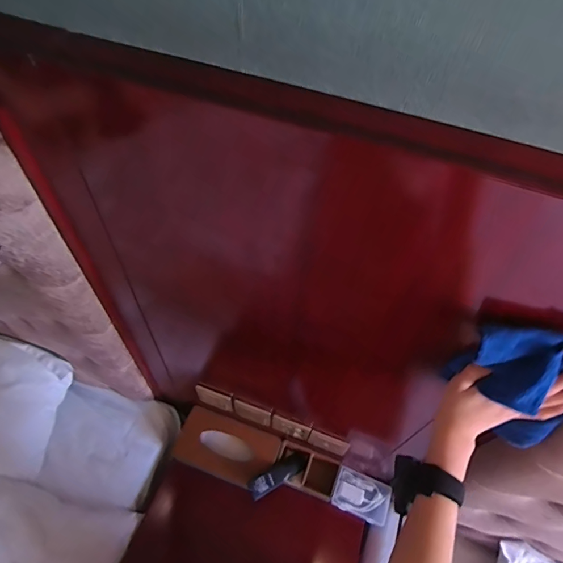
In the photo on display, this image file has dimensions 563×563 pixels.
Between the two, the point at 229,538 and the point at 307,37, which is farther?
the point at 229,538

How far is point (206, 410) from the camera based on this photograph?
1.014 metres

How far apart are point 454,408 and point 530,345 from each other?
0.438 ft

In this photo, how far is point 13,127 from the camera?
44.5 cm

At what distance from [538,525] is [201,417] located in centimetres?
73.3

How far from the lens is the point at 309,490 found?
0.932 metres

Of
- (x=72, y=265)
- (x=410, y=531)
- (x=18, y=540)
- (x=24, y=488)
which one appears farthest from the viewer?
(x=24, y=488)

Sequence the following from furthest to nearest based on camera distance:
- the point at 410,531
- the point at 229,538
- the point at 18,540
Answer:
1. the point at 229,538
2. the point at 18,540
3. the point at 410,531

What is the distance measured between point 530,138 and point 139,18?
0.340m

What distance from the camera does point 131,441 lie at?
1.028 meters

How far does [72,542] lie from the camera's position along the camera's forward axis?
2.926 ft

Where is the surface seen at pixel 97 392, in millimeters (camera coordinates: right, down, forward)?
(-501, 302, 1073)

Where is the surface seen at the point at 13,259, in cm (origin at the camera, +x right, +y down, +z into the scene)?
(-37.9, -3.2, 56.0)

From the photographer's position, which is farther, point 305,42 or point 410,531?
point 410,531

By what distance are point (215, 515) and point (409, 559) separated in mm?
1004

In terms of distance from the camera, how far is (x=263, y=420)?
89.7cm

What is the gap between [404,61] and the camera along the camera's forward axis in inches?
11.77

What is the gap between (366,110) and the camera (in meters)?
0.344

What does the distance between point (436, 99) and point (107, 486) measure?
42.84 inches

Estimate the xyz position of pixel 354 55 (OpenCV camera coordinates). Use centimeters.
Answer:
(5.7, -17.5, 30.7)

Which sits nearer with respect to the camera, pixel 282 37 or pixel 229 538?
pixel 282 37

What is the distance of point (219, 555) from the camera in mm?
1264

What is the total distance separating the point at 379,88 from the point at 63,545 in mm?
1096
